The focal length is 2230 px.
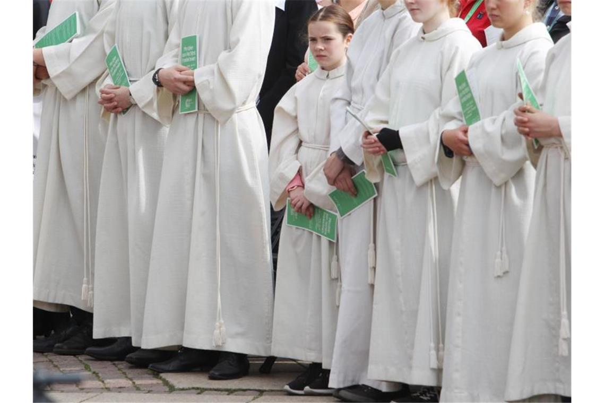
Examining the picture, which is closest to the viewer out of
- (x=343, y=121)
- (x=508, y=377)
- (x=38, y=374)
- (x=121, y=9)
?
(x=38, y=374)

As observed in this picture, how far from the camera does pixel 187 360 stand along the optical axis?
12617 mm

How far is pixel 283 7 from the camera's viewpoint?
1554 centimetres

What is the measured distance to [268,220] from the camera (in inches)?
501

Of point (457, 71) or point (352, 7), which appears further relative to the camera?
point (352, 7)

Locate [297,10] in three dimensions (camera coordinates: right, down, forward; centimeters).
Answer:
(-3, -132, 1537)

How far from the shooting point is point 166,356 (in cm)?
1322

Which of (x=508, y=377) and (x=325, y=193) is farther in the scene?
(x=325, y=193)

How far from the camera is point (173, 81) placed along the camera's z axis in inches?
498

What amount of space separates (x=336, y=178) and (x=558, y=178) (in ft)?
8.80

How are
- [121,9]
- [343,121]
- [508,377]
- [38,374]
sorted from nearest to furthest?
[38,374] < [508,377] < [343,121] < [121,9]

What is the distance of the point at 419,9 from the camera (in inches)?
405

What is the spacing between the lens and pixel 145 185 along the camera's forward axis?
1339 cm

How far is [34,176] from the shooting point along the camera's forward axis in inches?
594

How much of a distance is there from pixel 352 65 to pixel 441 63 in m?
1.29

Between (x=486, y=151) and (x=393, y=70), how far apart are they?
62.7 inches

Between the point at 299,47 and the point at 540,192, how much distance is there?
669 cm

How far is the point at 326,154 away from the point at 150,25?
217cm

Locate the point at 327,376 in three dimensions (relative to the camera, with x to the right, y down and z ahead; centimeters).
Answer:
(13, 91, 1157)

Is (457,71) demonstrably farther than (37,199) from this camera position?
No

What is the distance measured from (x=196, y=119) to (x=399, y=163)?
261cm

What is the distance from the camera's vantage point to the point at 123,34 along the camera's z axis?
541 inches

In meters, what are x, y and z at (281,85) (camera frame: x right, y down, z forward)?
(-0.14, -0.80, 15.41)
